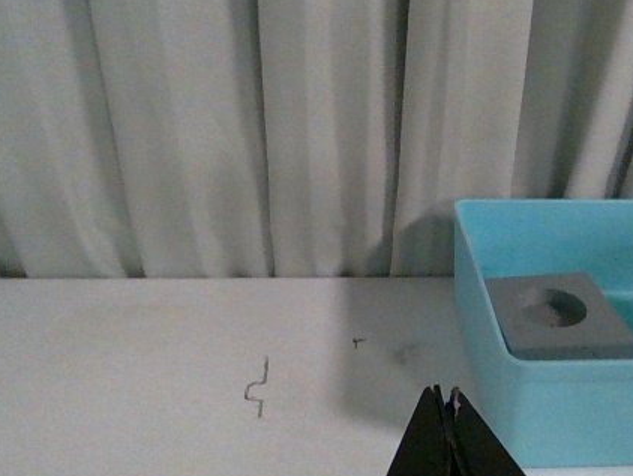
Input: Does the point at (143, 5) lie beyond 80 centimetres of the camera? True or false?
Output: false
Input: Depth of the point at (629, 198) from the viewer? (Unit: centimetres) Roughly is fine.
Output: approx. 56 centimetres
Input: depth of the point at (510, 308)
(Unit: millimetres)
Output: approx. 433 millimetres
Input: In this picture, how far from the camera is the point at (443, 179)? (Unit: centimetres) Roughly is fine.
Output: approx. 55 centimetres
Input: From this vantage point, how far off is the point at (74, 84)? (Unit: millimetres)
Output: approx. 541 millimetres
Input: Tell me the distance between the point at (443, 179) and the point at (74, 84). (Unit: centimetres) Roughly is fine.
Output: approx. 33 centimetres
